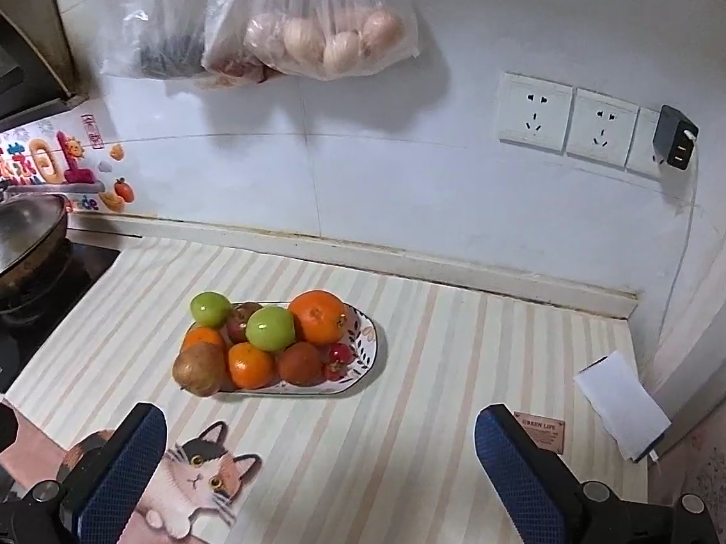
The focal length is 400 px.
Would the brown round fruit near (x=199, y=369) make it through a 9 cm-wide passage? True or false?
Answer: true
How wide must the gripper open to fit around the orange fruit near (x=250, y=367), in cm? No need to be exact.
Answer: 6 cm
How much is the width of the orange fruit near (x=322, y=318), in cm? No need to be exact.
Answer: 7 cm
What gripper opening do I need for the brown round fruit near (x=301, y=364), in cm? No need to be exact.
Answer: 6 cm
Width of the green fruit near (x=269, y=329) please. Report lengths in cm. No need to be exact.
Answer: 6 cm
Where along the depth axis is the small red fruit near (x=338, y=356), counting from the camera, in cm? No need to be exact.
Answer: 51 cm
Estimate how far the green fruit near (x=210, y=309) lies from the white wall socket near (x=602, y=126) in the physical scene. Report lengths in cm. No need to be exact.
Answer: 57 cm
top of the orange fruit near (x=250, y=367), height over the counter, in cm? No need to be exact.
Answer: 6 cm
